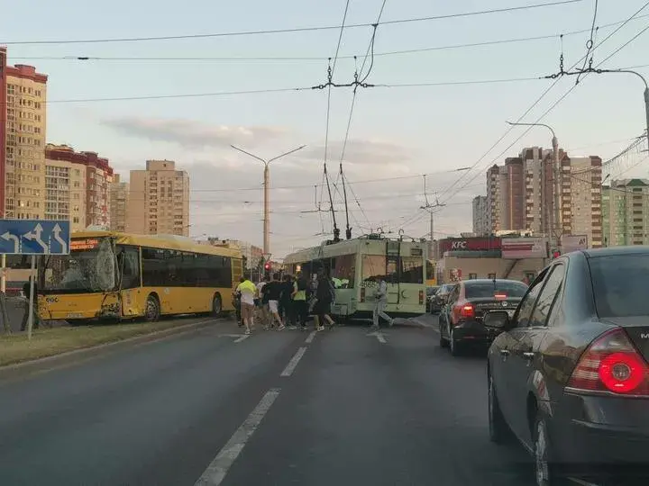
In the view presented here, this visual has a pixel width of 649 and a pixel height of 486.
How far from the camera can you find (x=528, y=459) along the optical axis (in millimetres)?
5582

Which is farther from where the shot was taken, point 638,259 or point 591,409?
point 638,259

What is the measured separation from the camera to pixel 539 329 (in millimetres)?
4488

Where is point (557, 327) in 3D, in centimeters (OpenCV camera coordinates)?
(138, 50, 409)

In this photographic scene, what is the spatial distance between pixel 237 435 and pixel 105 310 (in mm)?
17087

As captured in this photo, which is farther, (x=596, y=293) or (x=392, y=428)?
(x=392, y=428)

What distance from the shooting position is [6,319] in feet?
61.2

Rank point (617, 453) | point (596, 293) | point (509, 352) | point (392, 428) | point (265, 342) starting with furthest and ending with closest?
point (265, 342) > point (392, 428) > point (509, 352) > point (596, 293) > point (617, 453)

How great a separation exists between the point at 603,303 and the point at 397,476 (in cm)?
216

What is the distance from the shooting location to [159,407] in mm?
8156

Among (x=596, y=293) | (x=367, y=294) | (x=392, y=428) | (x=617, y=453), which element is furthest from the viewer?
(x=367, y=294)

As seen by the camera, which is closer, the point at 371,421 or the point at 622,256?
the point at 622,256

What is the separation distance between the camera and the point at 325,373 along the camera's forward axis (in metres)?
11.2

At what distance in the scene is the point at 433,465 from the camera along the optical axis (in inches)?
214

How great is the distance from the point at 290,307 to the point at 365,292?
3042 millimetres

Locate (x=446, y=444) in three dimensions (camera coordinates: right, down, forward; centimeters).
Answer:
(110, 181, 620)

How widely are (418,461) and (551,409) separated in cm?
206

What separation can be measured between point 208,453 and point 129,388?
13.9 ft

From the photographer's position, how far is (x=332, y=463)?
217 inches

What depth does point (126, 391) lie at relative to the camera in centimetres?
938

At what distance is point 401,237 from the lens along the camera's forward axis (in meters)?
26.5

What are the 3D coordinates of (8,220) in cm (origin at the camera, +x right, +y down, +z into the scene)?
(-706, -51, 1539)

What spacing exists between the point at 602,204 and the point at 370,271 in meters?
43.6
